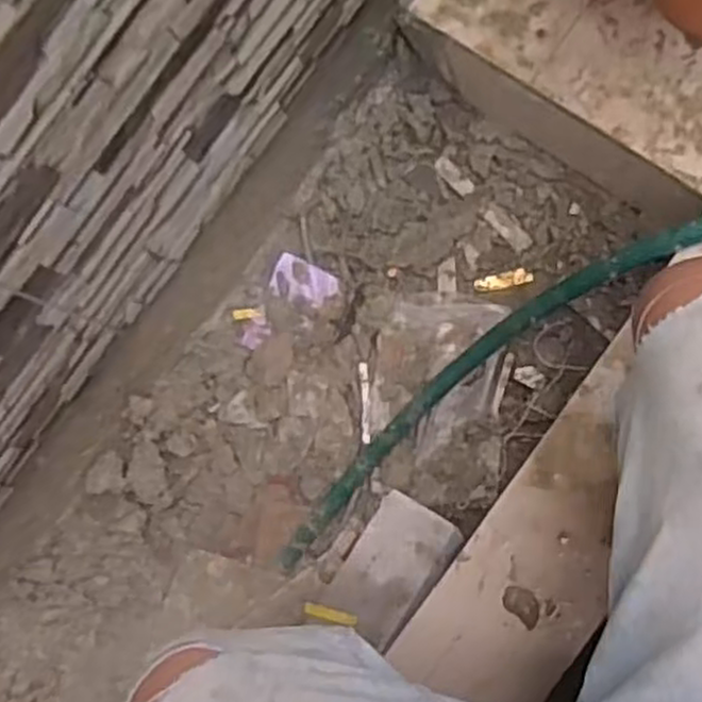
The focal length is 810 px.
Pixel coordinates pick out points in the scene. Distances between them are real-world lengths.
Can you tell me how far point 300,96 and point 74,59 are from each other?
8.90 inches

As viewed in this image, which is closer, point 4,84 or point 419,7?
point 4,84

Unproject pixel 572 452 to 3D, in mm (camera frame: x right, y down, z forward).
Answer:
(172, 79, 599)

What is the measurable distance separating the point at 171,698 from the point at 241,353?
40.1 centimetres

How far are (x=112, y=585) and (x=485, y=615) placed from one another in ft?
1.363

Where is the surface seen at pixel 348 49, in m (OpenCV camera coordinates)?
(0.007, -0.266, 0.780)

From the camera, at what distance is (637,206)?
0.720 m

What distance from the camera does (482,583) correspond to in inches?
23.44

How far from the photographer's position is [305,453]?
819mm

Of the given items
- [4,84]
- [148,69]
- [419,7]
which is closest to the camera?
[4,84]

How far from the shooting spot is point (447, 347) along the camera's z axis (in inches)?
32.10

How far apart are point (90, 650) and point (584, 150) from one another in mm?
681

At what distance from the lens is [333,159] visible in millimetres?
845

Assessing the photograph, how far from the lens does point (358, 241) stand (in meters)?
0.855

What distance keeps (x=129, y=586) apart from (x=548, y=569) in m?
0.447

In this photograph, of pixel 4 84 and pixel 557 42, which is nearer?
pixel 4 84

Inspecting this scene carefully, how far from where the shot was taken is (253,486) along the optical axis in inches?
32.38

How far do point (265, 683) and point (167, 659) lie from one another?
7.0cm

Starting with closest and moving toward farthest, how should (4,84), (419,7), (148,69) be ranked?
(4,84)
(148,69)
(419,7)

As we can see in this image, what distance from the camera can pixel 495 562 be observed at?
597mm

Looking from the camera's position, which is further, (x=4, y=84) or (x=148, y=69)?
(x=148, y=69)

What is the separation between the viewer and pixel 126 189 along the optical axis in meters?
0.671

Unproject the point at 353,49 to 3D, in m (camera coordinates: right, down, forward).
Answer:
(0.012, -0.268, 0.786)
